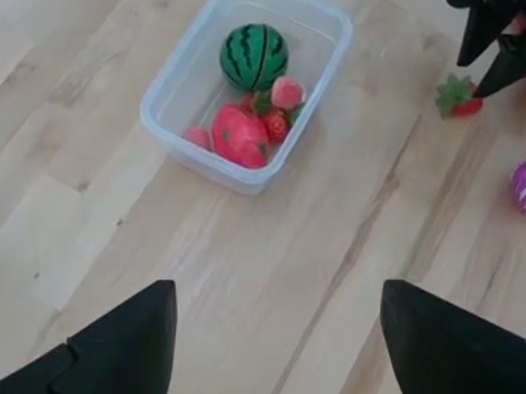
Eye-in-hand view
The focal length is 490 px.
Of the two objects the green striped ball seen at column 254, row 53 and the small red toy strawberry seen at column 457, row 104, which is shorter lengthwise in real life? The small red toy strawberry.
Look at the small red toy strawberry seen at column 457, row 104: is the green striped ball seen at column 254, row 53 to its left or its right in the photo? Left.
